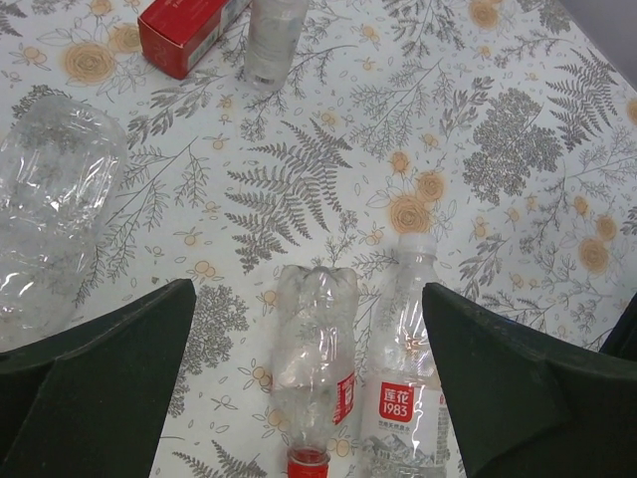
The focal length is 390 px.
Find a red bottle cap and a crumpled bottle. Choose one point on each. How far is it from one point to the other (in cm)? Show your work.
Red bottle cap: at (309, 461), depth ≈ 27.8 cm
Crumpled bottle: at (51, 199), depth ≈ 27.0 cm
Difference across the image ≈ 26.0 cm
Depth difference = 27.8 - 27.0 = 0.8 cm
Distance = √(difference across the image² + depth difference²) = √(26.0² + 0.8²) = 26.0 cm
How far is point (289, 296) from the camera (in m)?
0.278
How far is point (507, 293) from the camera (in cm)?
38.1
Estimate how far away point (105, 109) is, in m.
0.323
